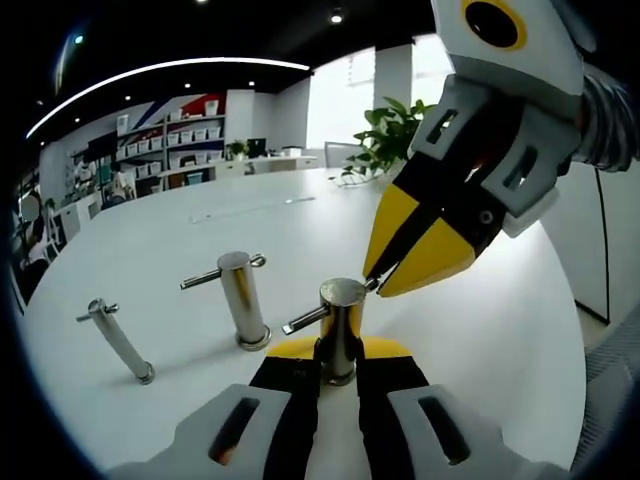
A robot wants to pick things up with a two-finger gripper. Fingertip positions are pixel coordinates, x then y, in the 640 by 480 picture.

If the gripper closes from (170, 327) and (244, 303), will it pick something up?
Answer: No

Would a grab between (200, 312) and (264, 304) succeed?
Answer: No

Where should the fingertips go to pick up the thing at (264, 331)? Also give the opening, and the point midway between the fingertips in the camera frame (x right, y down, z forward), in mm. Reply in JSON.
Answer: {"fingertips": [[182, 314], [283, 294]], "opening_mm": 67, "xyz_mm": [-61, 36, 112]}

